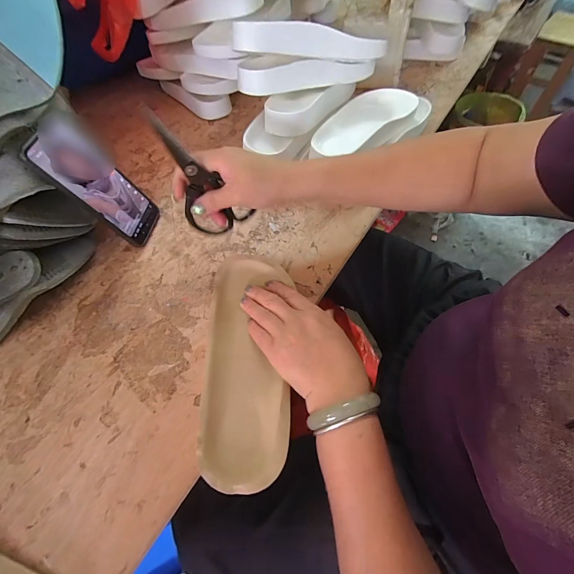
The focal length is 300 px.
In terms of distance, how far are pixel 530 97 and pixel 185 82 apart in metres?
1.81

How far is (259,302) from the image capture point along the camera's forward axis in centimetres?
33.5

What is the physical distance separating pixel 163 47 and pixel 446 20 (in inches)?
22.33

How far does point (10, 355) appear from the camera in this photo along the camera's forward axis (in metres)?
0.36

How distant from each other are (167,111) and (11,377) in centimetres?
55.3

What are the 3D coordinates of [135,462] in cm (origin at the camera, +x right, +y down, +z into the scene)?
(-15.0, 17.4, 29.4)

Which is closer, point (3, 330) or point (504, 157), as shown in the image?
point (504, 157)

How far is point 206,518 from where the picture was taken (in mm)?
367

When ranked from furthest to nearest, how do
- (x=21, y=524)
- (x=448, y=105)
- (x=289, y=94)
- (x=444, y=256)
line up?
(x=444, y=256), (x=448, y=105), (x=289, y=94), (x=21, y=524)

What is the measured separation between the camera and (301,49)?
428 mm

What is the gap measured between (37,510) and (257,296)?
290 mm

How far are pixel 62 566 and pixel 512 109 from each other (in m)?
1.88

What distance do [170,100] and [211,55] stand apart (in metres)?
0.18

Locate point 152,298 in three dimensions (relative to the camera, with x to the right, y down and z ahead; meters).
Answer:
(-0.176, 0.016, 0.389)

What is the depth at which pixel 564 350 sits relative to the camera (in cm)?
17.6

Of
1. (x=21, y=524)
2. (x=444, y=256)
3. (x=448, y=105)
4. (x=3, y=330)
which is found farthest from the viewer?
(x=444, y=256)

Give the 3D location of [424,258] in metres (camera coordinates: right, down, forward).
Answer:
(0.264, -0.055, 0.569)

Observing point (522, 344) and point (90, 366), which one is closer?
point (522, 344)

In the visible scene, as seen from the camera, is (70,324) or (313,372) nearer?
(313,372)

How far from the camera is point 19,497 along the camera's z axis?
0.28 metres

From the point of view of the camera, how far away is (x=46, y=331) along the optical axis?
37.4 cm

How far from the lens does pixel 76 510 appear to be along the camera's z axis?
0.28 meters

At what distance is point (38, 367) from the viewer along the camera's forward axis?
1.148 ft
